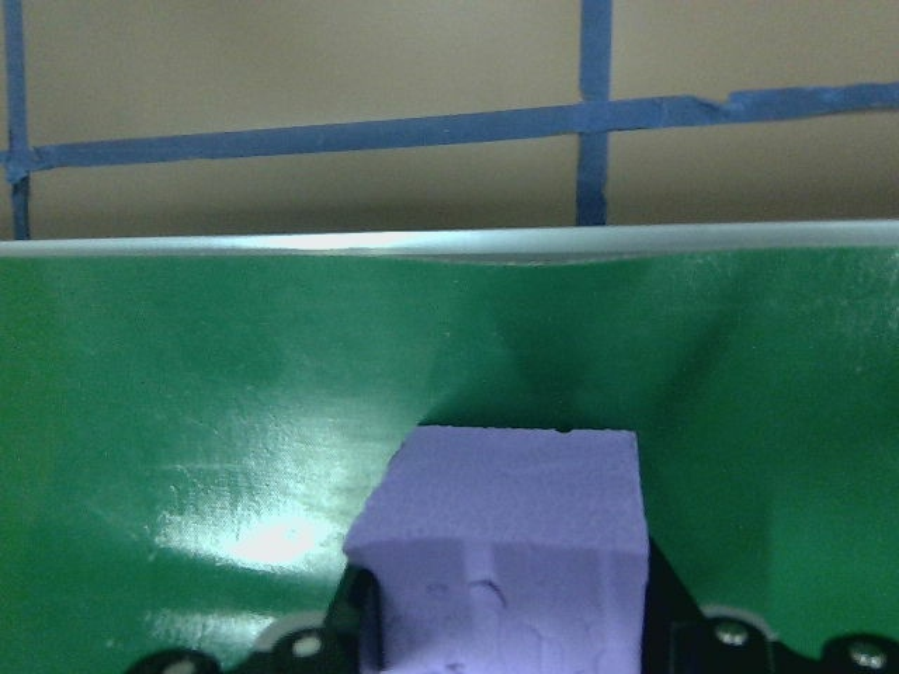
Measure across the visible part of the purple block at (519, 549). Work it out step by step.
Real span ~ 6.2 cm
Endpoints: (344, 549), (649, 549)
Apparent span = 649 - 344 = 305 px
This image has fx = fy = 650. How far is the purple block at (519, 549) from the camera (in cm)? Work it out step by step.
Distance = focal length * real span / apparent span = 650 * 6.2 / 305 = 13.2 cm
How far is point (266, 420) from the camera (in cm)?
18.9
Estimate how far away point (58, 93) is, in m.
0.272
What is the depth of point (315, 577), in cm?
19.4
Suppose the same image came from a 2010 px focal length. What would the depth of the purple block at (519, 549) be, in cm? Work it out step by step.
Distance = focal length * real span / apparent span = 2010 * 6.2 / 305 = 40.9 cm
